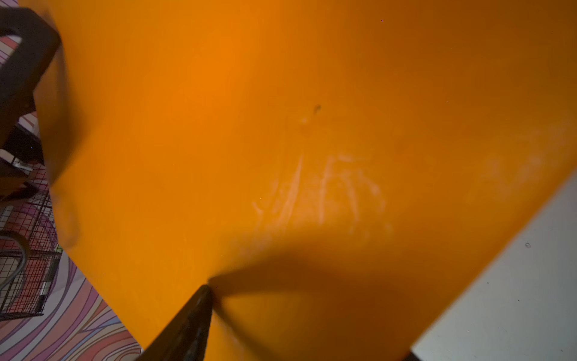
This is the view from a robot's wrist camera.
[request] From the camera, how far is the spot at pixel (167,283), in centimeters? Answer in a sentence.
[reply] In this image, the depth of the spot at pixel (167,283) is roughly 10.8 centimeters.
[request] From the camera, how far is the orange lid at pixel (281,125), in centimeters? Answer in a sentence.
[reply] In this image, the depth of the orange lid at pixel (281,125) is roughly 5.9 centimeters.
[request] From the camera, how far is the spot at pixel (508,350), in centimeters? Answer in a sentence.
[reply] In this image, the depth of the spot at pixel (508,350) is roughly 24.9 centimeters.
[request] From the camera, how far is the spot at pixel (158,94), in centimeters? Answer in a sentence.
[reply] In this image, the depth of the spot at pixel (158,94) is roughly 8.3 centimeters.
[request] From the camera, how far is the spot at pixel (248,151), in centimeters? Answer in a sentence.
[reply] In this image, the depth of the spot at pixel (248,151) is roughly 6.6 centimeters.
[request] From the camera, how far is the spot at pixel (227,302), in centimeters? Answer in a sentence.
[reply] In this image, the depth of the spot at pixel (227,302) is roughly 9.1 centimeters.
